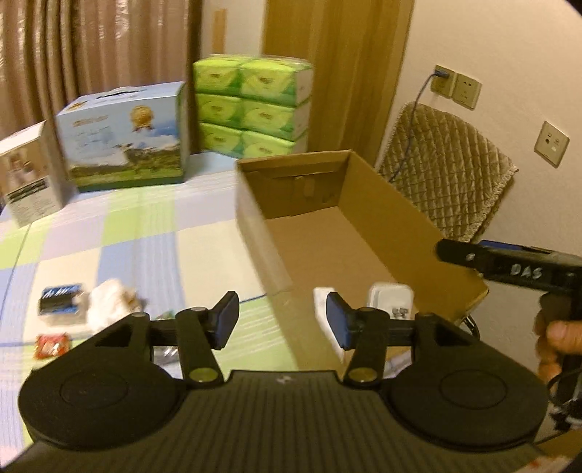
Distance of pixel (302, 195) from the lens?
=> 483 mm
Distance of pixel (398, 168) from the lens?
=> 804 mm
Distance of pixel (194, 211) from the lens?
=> 494 mm
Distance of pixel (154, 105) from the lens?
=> 425 mm
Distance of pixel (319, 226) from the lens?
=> 495 mm
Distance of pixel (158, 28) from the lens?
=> 936 mm
